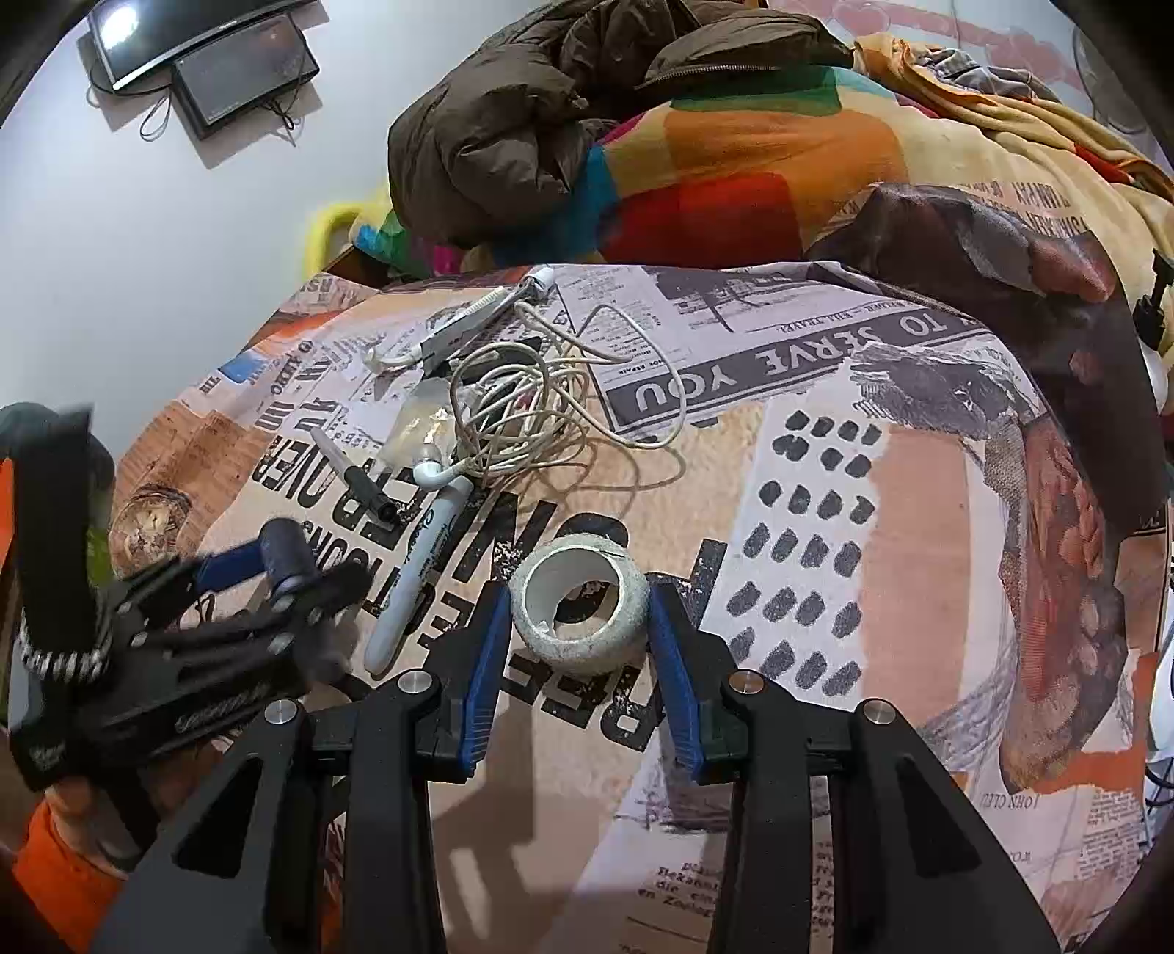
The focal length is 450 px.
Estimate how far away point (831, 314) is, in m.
0.184
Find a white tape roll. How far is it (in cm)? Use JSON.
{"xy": [569, 561], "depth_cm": 12.4}
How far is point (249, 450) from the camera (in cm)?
30.9
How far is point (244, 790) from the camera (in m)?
0.044
